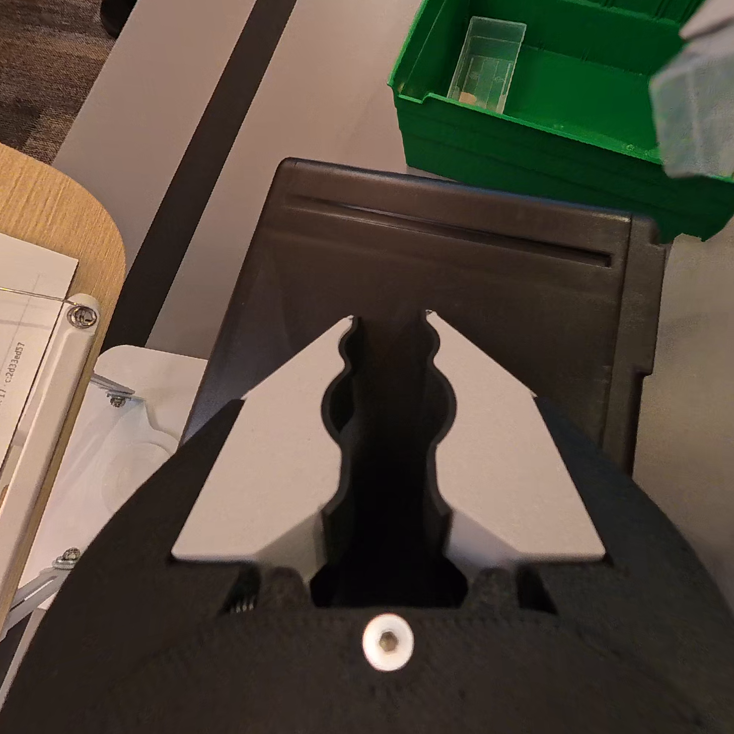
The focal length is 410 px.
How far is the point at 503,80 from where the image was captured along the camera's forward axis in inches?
16.41

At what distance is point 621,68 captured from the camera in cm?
40.7

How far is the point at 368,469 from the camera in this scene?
143 mm

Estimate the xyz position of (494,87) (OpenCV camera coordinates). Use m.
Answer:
(0.137, -0.295, 0.417)

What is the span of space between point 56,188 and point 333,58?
0.36m

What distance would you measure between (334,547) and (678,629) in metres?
0.05

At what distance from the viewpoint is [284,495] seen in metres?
0.07

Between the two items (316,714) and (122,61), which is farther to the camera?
(122,61)

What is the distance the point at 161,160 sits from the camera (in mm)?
448

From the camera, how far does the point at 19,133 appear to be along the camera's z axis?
1366mm

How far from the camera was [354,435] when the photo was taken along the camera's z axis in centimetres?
14.6

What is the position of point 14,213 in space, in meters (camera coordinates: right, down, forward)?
(-0.175, -0.077, 0.214)

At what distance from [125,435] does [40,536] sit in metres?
0.11

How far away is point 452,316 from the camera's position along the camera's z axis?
152 mm

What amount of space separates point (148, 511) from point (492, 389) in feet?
0.24

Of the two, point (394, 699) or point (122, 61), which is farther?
point (122, 61)

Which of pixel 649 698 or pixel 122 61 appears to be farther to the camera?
pixel 122 61

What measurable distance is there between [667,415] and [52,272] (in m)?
0.45

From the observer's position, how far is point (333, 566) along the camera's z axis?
13.7 cm

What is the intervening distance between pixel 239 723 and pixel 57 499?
0.42 meters

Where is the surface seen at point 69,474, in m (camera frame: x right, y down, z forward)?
(-0.258, 0.094, 0.375)
